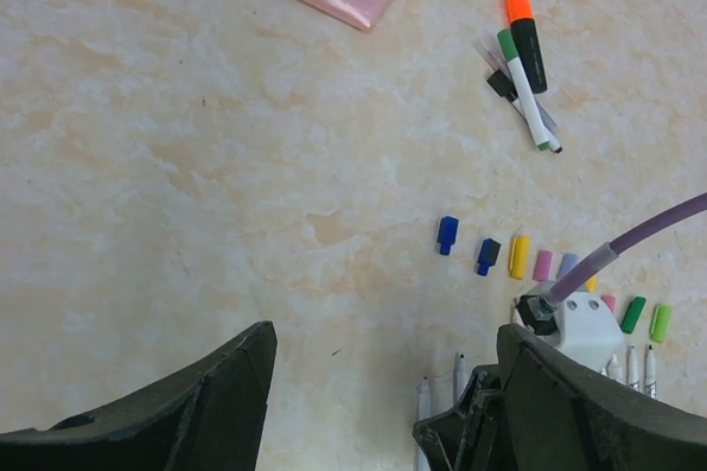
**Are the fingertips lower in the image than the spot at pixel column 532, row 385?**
no

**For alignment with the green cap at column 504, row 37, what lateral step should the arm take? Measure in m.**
right: 0.111 meters

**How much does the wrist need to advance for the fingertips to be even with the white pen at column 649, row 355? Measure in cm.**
16.9 centimeters

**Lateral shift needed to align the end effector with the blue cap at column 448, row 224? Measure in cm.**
right: 5.2 centimeters

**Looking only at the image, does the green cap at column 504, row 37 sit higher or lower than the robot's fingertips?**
higher

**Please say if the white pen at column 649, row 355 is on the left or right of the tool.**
right

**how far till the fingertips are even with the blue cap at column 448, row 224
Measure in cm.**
21.6 centimeters

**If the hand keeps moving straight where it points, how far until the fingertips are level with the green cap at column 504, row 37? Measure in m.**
0.385 meters

